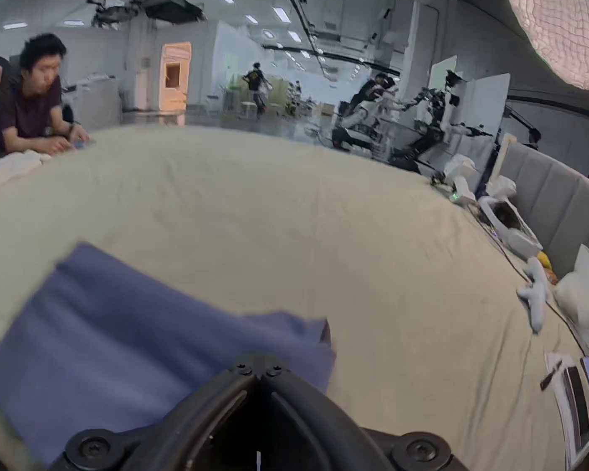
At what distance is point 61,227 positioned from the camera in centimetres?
21.7

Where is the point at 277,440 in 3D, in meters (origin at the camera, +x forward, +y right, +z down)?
(0.065, -0.003, 0.075)

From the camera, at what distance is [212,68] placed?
5.244 meters

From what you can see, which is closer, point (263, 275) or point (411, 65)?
point (263, 275)

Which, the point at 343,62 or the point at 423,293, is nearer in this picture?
the point at 423,293

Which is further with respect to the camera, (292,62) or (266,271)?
(292,62)

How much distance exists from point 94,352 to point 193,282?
0.114 meters

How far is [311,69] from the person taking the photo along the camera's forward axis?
5660 mm

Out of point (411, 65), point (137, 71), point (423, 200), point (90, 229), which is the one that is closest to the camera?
point (90, 229)

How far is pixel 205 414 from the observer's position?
0.179ft

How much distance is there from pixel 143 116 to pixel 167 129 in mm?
5754

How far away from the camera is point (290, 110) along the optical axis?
614.5cm

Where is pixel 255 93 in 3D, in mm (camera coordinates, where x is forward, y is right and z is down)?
(5621, -925, -3816)

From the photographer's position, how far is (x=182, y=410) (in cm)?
5.4

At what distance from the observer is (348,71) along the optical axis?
5.534 metres

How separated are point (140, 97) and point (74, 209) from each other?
7576 mm

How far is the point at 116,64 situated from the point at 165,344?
8159 mm

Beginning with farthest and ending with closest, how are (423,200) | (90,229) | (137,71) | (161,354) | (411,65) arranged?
(137,71) → (411,65) → (423,200) → (90,229) → (161,354)

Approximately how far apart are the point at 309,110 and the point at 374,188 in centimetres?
645.7

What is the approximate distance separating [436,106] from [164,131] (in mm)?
2646

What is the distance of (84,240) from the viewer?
8.34 inches

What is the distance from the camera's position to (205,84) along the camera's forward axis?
216.26 inches

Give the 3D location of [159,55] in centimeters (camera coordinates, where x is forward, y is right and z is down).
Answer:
(485.5, -368.7, -538.4)
